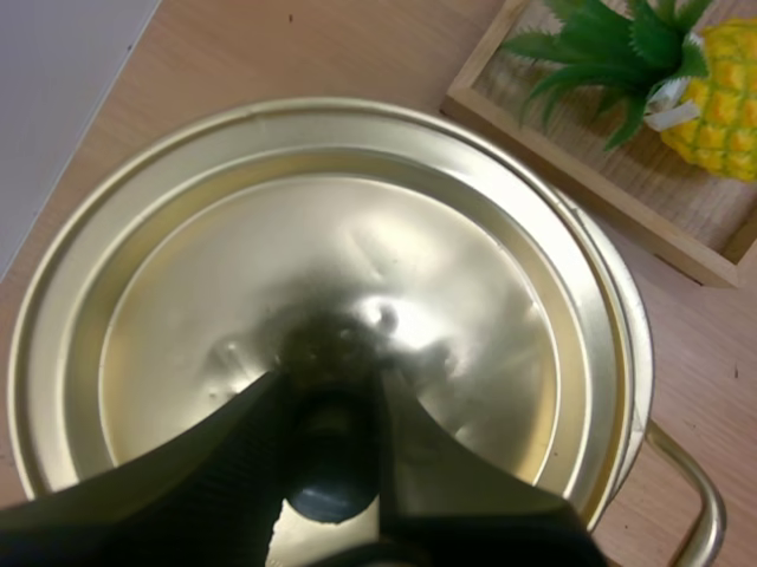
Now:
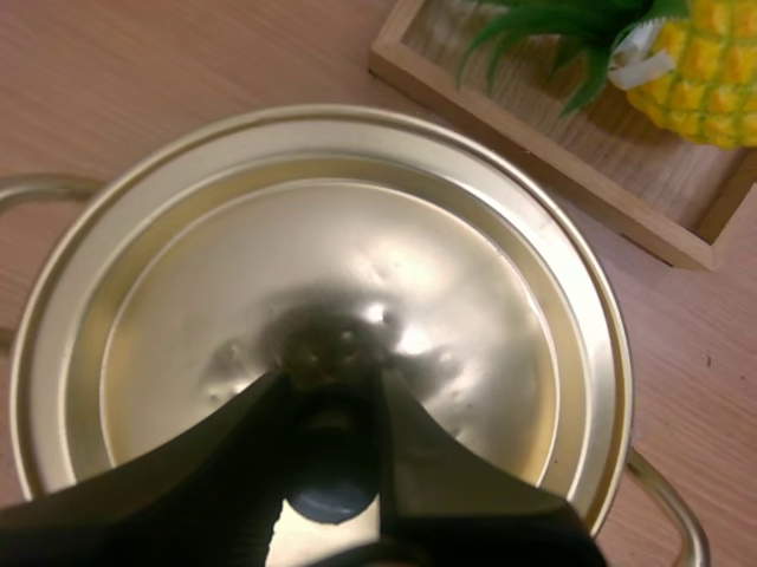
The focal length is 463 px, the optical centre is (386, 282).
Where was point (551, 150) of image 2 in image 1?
[594, 179]
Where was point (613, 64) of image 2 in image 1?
[648, 110]
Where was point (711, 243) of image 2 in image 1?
[736, 263]
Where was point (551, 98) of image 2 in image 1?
[595, 136]
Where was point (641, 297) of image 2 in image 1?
[672, 310]
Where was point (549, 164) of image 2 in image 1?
[592, 191]
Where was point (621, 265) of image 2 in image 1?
[654, 281]
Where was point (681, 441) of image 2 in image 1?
[709, 445]
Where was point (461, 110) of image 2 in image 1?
[519, 144]
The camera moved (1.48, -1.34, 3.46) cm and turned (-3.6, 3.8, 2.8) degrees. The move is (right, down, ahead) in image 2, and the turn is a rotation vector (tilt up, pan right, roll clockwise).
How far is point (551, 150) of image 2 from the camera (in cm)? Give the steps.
Match in image 1: (594, 179)
Lens distortion: small
With the camera's turn undone = (594, 179) rotated by (3.6, -3.8, -2.8) degrees = (555, 142)
Parallax in y = 142 - 150 = -8 px, too small to triangulate
Estimated depth ≈ 17.2 cm
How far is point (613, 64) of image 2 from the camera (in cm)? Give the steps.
Match in image 1: (648, 110)
Lens distortion: small
With the camera's turn undone = (648, 110) rotated by (3.6, -3.8, -2.8) degrees = (606, 71)
Parallax in x = 606 - 613 = -7 px, too small to triangulate
Estimated depth ≈ 14.9 cm
